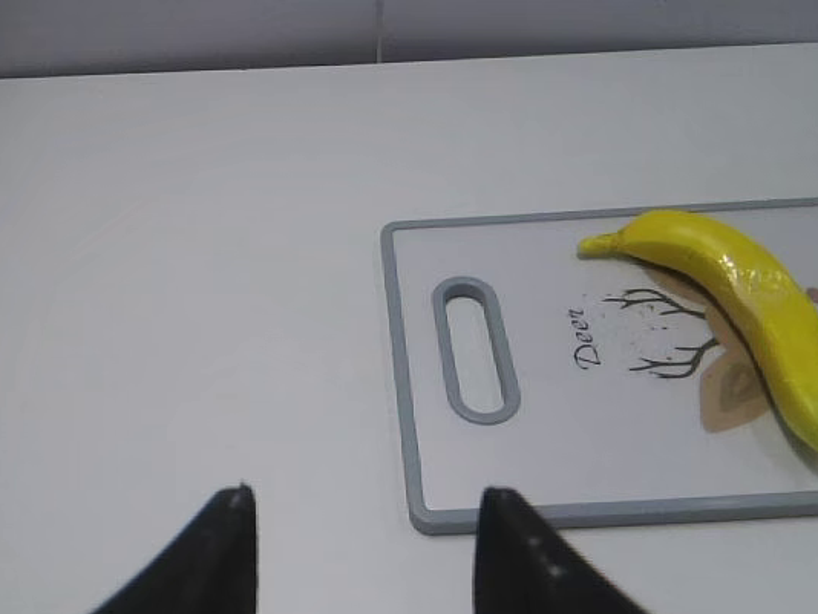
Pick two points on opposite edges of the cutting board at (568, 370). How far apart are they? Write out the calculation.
Real size ≈ 19.9 cm
Endpoints: (396, 381), (751, 359)
Apparent size = √((751 − 396)² + (381 − 359)²) = 356 px
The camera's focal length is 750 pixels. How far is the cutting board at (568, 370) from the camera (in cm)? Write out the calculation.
Distance = focal length × real size / apparent size = 750 × 19.9 / 356 = 41.9 cm
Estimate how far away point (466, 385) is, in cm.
42.9
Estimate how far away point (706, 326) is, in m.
0.444
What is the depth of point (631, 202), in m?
0.528
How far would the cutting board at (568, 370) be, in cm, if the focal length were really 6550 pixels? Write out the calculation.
Distance = focal length × real size / apparent size = 6550 × 19.9 / 356 = 366.1 cm
